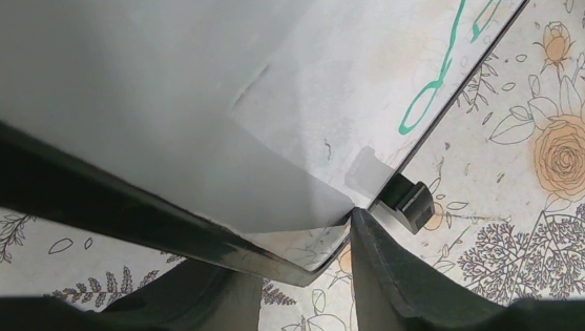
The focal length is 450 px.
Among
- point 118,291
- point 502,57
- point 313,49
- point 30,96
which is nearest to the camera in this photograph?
point 30,96

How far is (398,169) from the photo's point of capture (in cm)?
16.6

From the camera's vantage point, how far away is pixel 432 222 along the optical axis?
0.197 meters

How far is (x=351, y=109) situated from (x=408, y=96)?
35 millimetres

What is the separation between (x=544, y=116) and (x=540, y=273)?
7.6 cm

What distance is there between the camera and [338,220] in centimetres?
13.4

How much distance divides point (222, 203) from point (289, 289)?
0.413 feet

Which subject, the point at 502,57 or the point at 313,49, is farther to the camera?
the point at 502,57

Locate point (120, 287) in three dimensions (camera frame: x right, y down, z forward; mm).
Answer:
(-64, 45, 172)

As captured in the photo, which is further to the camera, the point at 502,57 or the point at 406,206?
the point at 502,57

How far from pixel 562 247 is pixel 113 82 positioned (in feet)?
0.761

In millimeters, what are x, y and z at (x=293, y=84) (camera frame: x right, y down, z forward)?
(0, -11, 62)

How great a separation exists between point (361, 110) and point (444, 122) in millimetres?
119

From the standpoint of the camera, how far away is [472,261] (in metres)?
0.202

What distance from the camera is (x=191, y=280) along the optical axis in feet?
0.287

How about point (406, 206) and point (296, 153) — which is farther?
point (406, 206)

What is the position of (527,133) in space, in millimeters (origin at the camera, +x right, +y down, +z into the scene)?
(111, -15, 207)

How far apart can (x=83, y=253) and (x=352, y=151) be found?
0.116 m

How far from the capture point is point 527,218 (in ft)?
0.682

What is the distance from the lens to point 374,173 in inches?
5.38

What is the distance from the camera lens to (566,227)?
213 millimetres

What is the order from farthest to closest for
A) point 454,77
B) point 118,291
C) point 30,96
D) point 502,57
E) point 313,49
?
1. point 502,57
2. point 118,291
3. point 454,77
4. point 313,49
5. point 30,96

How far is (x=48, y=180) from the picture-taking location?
40 millimetres
